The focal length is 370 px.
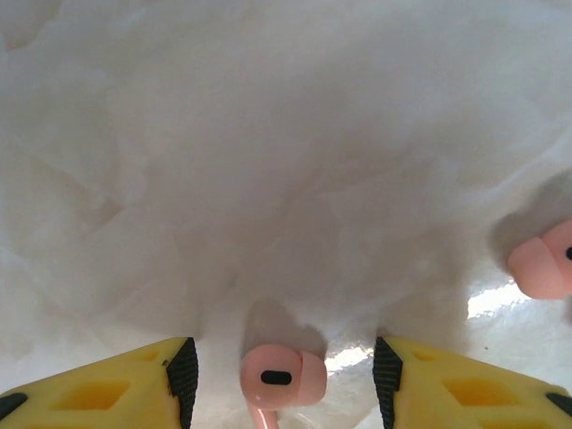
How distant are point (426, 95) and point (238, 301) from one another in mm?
66

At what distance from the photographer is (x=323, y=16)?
2.95 inches

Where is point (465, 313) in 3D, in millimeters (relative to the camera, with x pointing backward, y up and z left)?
(-87, -24, -43)

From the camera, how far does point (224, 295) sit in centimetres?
9.5

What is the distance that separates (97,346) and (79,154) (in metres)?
0.056

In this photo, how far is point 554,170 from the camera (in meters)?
0.076

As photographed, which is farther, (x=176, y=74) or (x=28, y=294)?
(x=28, y=294)

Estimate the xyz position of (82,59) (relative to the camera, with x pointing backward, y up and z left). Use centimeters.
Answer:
(-8.4, 3.6, 4.7)

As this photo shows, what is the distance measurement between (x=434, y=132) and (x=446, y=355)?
4.7 centimetres

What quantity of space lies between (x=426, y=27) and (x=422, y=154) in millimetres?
25

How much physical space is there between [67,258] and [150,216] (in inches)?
1.13

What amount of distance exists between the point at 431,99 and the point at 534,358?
0.221 feet

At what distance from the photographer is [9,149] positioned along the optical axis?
0.093 m

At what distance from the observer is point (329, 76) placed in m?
0.078

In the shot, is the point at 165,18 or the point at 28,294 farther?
the point at 28,294

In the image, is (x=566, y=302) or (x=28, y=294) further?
(x=28, y=294)

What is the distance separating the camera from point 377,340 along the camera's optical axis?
89mm

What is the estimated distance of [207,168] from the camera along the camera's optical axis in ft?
0.285

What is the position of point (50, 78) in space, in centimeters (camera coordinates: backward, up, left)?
(-8.6, 3.2, 5.6)

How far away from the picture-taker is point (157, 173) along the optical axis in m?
0.089

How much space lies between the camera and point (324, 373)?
9.1 centimetres
